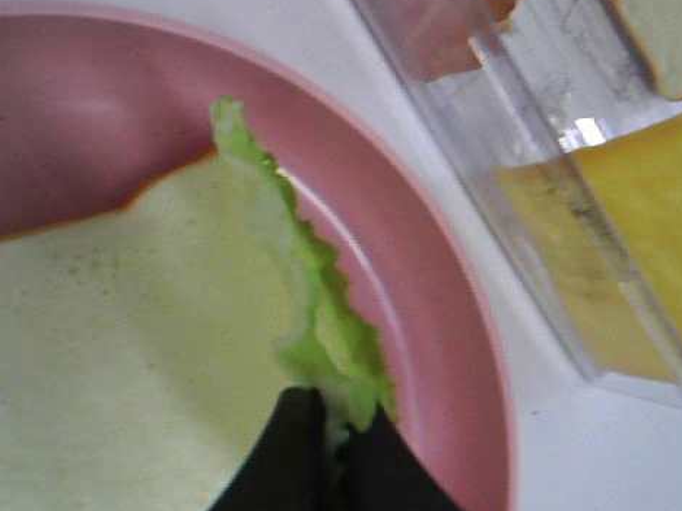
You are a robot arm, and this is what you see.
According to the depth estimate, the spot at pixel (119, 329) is 160 millimetres from the camera.
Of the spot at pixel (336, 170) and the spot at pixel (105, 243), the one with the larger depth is the spot at pixel (336, 170).
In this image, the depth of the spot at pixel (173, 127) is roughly 184 millimetres.
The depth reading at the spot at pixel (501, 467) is 200 millimetres.
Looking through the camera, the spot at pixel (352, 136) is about 187 millimetres away.
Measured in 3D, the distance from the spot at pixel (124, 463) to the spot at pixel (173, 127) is 83 millimetres.
